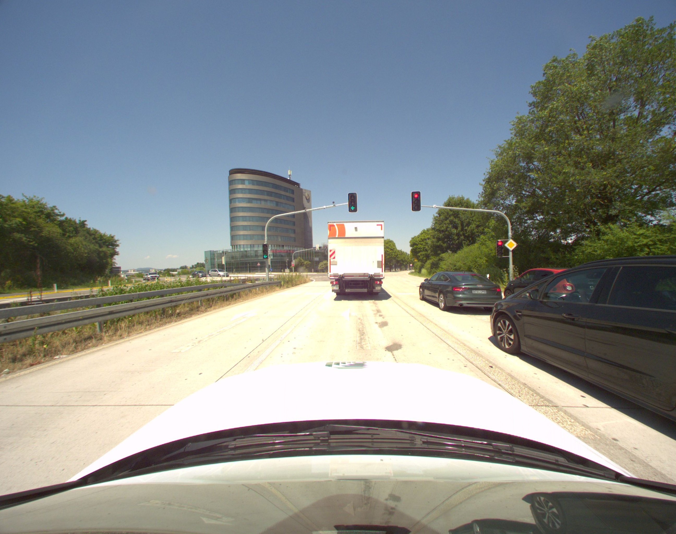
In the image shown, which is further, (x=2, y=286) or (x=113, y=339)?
(x=2, y=286)

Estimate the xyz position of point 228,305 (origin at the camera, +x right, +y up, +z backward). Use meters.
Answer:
(-4.84, -1.68, -10.74)

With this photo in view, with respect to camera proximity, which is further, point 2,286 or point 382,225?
point 2,286

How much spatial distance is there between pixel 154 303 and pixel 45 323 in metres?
2.59

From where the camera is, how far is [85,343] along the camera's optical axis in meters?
5.24

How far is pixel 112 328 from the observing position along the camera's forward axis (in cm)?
645

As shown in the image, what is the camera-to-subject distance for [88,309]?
6.40 meters

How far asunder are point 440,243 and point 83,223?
61.2 metres

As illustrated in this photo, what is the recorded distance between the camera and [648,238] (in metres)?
11.5

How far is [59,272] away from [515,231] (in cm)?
5083

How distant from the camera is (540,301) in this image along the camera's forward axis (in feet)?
12.3

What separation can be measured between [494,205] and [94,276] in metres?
52.6

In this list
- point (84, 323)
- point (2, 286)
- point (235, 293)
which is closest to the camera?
point (84, 323)

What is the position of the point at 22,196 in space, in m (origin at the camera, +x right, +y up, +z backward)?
(-37.22, 7.90, -29.41)

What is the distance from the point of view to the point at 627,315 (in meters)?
2.59

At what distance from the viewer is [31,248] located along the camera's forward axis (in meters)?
26.1

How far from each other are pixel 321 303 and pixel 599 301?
29.6ft

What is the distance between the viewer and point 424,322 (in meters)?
6.89

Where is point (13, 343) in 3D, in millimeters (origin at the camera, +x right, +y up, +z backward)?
(-6235, -1458, -4796)

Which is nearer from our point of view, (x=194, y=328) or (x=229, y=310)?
(x=194, y=328)

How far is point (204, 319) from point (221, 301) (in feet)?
11.1

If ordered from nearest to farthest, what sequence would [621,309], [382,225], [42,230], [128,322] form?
[621,309] → [128,322] → [382,225] → [42,230]

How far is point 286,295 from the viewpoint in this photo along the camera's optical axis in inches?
572
